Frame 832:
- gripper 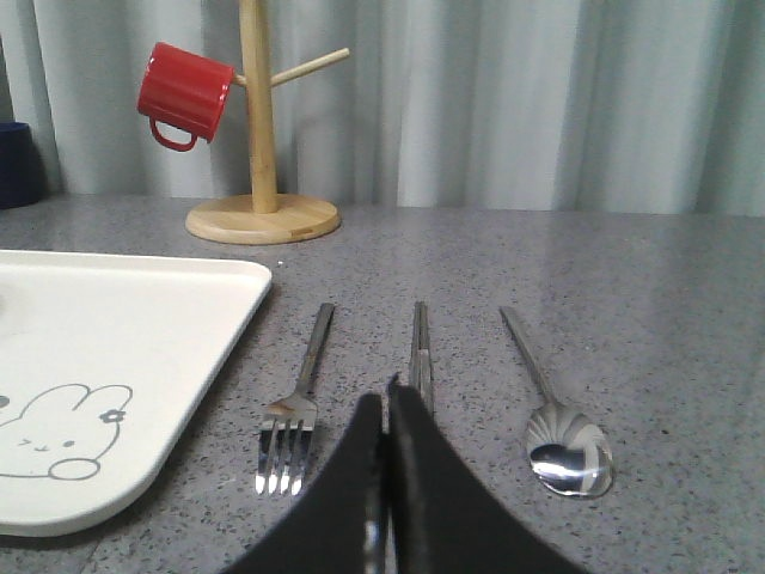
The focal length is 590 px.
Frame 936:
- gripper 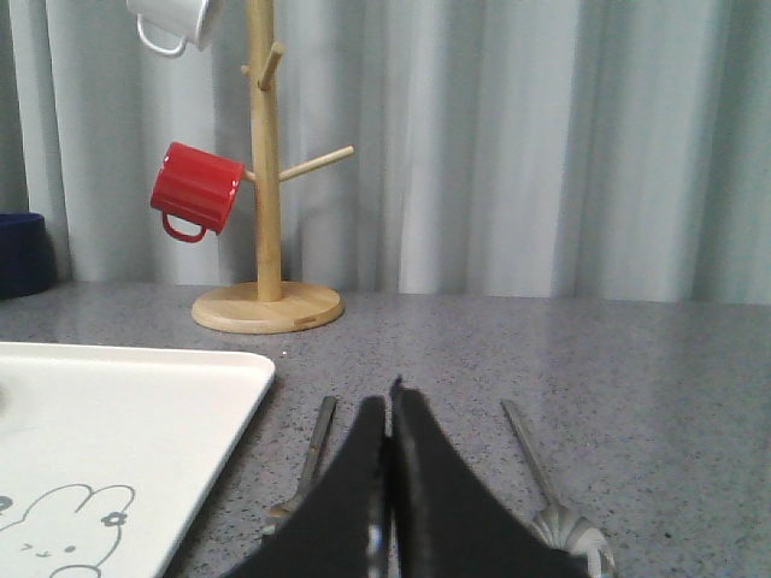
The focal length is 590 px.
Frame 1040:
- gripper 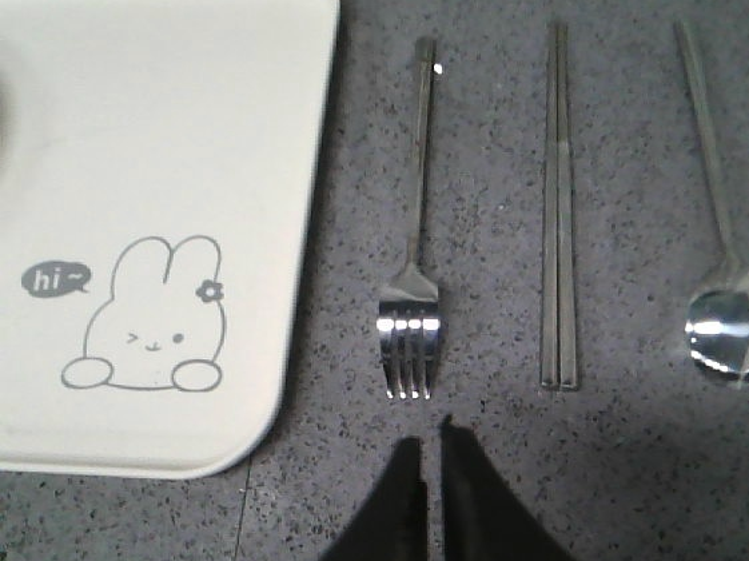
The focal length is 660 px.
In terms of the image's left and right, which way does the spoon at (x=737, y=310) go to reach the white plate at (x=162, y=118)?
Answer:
left
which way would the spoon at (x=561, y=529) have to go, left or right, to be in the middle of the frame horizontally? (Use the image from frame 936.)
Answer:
left
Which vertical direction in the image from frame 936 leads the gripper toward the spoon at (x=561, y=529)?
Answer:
down
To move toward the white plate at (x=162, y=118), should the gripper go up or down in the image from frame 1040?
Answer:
up
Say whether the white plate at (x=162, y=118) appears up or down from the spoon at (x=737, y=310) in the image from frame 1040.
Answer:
up
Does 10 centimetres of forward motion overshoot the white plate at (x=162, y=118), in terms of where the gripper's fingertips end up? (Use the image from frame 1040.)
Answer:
no
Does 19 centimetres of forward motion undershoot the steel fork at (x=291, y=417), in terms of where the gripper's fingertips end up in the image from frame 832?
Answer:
no
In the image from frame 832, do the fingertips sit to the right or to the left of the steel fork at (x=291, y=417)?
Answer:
right
